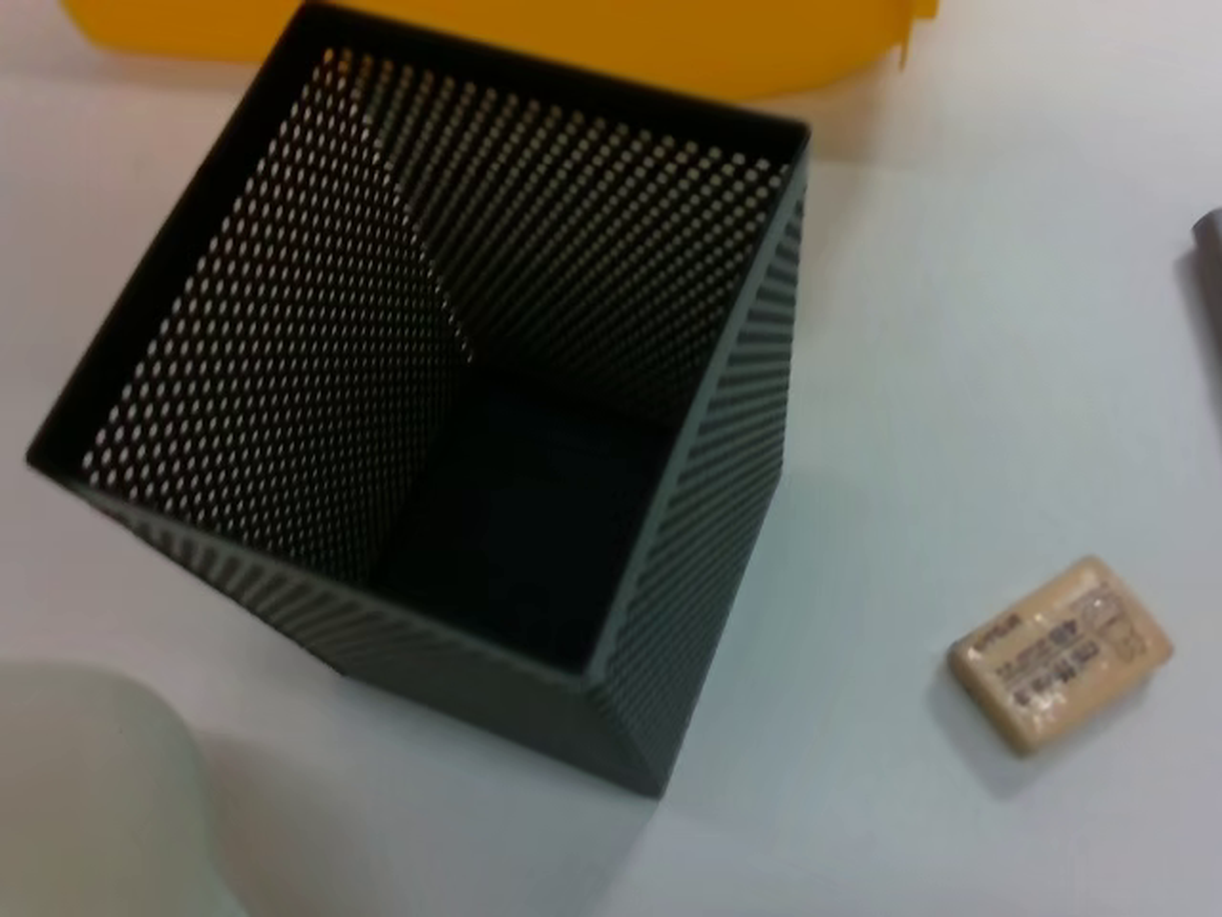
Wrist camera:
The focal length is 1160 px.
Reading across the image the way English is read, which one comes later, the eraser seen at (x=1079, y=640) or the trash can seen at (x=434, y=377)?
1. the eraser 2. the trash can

1.

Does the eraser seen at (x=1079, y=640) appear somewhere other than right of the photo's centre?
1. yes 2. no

2.

